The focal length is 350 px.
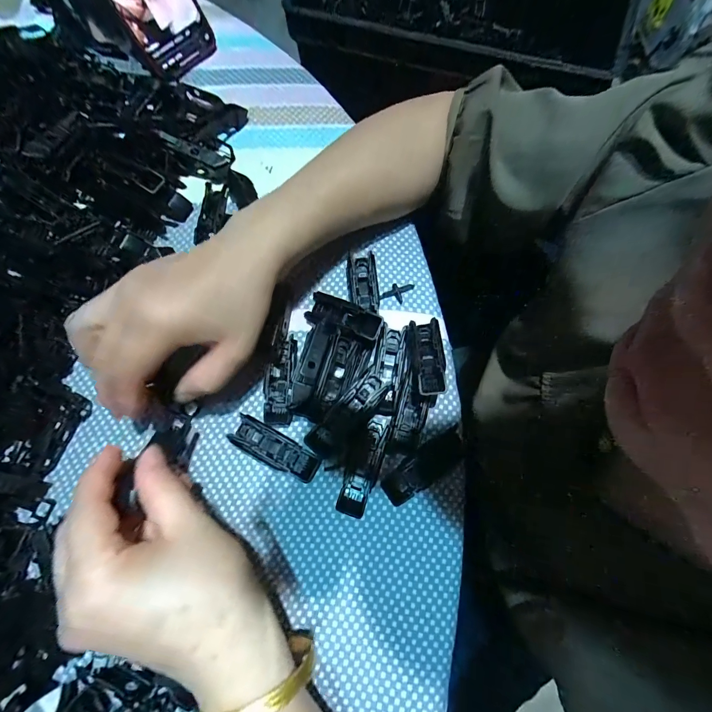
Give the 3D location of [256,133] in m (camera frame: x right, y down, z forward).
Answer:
(-0.096, -0.215, 0.335)

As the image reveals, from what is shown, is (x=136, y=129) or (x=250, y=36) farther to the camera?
(x=250, y=36)

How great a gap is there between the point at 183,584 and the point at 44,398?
20.0 cm

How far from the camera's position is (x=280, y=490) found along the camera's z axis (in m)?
0.242

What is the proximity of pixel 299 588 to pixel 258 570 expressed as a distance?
2.9 centimetres

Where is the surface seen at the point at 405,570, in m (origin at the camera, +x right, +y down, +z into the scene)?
(0.033, 0.141, 0.228)

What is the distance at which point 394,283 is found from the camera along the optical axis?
0.930 feet

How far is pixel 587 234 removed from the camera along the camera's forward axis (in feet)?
0.667

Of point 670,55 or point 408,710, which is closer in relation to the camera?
point 408,710

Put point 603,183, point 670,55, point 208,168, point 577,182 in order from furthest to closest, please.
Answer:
point 670,55 → point 208,168 → point 577,182 → point 603,183

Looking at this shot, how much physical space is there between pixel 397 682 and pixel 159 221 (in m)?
0.383

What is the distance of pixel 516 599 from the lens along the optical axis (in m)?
0.239

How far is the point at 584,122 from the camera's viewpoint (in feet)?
0.666

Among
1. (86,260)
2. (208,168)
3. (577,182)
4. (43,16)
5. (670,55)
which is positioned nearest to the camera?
(577,182)

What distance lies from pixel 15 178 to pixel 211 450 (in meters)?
0.274

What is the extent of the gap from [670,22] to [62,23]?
1.760 metres

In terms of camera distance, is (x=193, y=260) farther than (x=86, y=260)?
No

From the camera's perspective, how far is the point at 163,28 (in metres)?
0.334

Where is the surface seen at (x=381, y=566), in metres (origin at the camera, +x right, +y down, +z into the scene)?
(0.017, 0.139, 0.229)

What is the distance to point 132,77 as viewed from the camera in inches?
12.83

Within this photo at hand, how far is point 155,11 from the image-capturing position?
12.79 inches

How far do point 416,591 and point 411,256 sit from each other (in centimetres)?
24.6

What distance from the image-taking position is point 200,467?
247 millimetres
